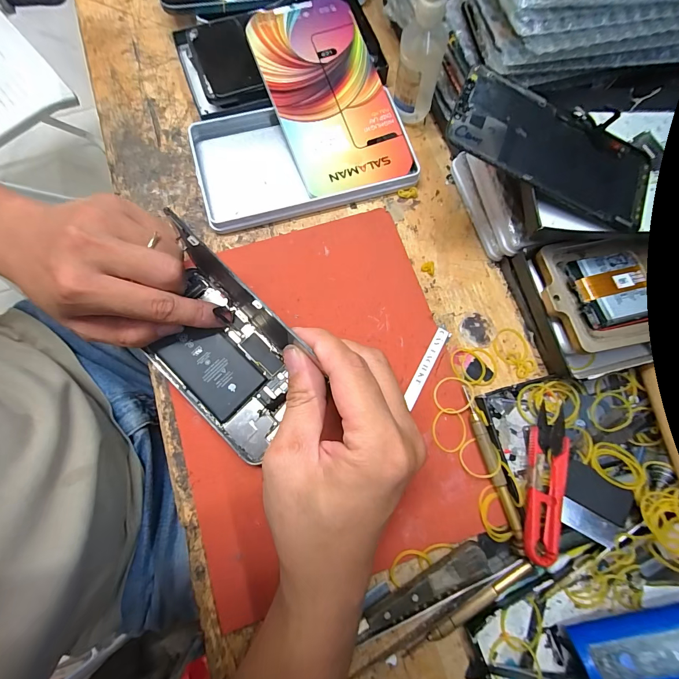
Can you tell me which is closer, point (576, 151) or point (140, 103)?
point (576, 151)

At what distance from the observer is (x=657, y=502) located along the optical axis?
0.680ft

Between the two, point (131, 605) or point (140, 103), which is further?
point (131, 605)

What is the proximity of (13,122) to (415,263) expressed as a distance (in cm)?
87.0

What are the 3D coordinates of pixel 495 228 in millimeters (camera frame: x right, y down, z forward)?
(121, -86, 260)

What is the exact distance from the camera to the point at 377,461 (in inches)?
5.75

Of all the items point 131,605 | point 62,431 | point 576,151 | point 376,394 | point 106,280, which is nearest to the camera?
point 376,394

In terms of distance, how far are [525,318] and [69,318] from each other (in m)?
0.33

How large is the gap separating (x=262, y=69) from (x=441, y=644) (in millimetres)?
448

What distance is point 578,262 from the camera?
23.8 centimetres

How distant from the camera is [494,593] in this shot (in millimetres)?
215

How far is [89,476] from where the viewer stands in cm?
27.3

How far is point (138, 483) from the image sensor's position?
1.150ft

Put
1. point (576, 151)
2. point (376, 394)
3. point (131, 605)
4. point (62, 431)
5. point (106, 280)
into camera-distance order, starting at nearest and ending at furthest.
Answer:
point (376, 394), point (106, 280), point (576, 151), point (62, 431), point (131, 605)

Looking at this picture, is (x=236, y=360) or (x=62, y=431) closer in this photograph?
(x=236, y=360)

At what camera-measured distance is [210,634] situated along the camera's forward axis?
0.699ft

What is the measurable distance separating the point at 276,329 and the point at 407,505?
0.15 meters

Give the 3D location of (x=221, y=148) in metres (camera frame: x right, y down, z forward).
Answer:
(-0.108, -0.176, 0.308)

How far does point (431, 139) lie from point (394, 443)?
11.19 inches

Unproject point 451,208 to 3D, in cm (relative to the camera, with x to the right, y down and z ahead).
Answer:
(9.7, -11.3, 28.9)

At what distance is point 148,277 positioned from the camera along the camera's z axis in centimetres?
20.7

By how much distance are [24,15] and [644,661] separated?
2.02 meters

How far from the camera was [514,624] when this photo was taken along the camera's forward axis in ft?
0.71
